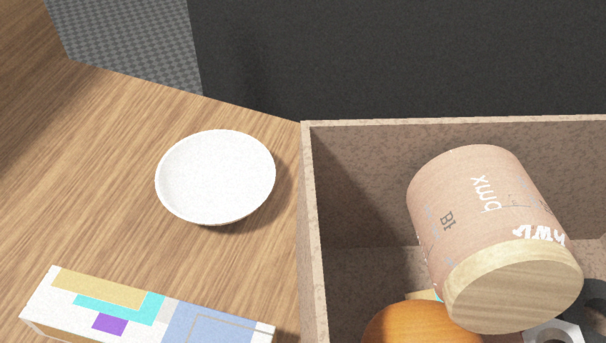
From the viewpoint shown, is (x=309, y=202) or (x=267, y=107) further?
(x=267, y=107)

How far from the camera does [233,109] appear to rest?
1.822 feet

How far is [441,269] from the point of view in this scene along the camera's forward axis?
280mm

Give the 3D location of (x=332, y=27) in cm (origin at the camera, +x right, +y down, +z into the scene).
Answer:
(5.2, -25.5, 83.5)

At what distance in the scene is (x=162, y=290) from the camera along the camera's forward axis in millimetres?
415

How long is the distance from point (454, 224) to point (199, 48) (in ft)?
2.689

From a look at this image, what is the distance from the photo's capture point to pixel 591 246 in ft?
1.485

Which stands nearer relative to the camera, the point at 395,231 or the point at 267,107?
the point at 395,231

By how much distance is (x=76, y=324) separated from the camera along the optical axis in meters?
0.354

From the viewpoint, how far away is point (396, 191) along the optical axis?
0.373m

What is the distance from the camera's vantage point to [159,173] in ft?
1.489

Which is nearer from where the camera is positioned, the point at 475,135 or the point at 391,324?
the point at 391,324

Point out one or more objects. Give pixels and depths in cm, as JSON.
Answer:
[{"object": "jar", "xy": [492, 241], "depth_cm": 26.3}]

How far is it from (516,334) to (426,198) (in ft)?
0.425

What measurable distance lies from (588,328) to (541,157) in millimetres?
143

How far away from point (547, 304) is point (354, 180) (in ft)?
0.495

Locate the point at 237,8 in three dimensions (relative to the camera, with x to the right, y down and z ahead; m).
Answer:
(-0.121, -0.302, 0.874)

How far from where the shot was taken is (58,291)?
37.0cm
